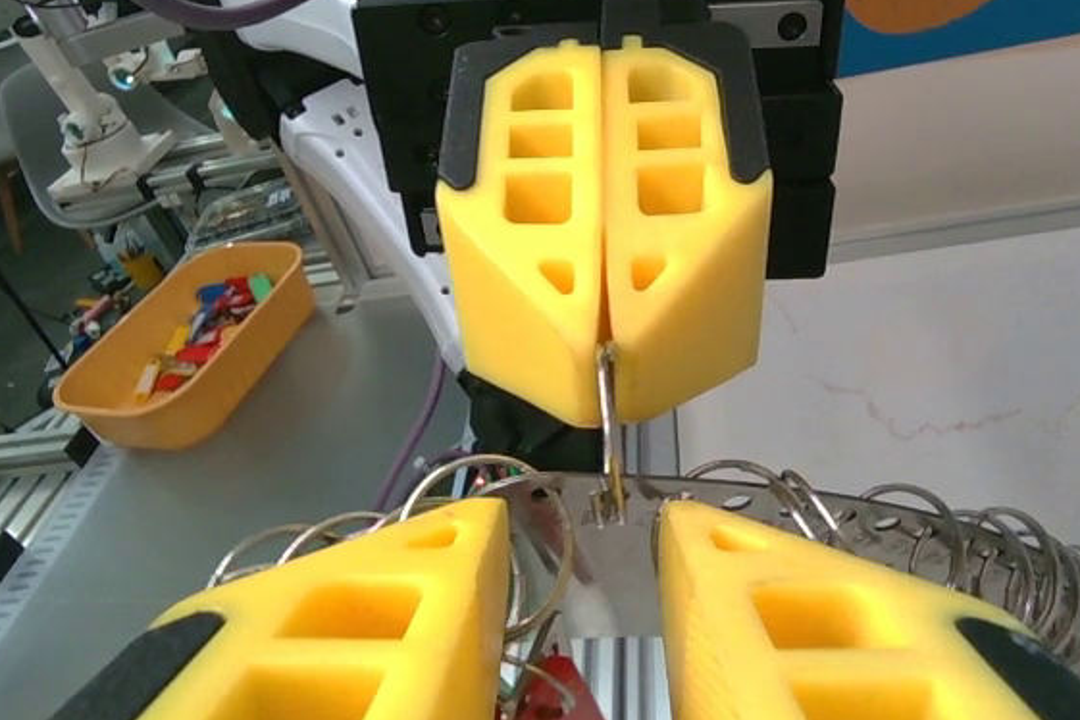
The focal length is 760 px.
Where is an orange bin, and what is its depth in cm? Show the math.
Position in the image: (178, 418)
Opposite edges: (103, 437), (300, 250)
Apparent size = √((300 − 103)² + (437 − 250)²) = 272 px
Physical size ≈ 24.7 cm
Depth = focal length × physical size ÷ apparent size = 760 × 24.7 ÷ 272 = 69.0 cm
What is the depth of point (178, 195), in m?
1.185
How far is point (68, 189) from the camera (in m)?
1.190
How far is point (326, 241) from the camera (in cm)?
79.7
